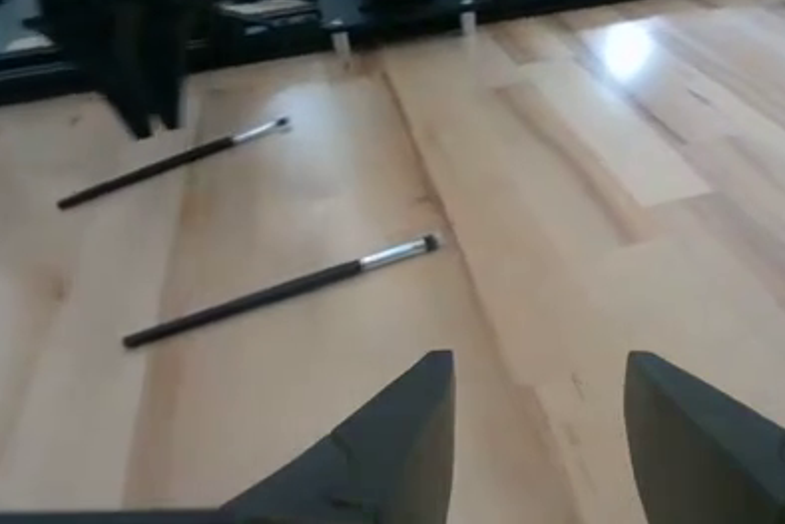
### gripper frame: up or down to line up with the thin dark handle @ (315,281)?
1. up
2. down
2

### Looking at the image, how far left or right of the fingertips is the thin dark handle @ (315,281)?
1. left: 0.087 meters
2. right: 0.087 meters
1

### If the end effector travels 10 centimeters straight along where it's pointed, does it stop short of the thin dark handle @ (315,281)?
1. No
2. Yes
2

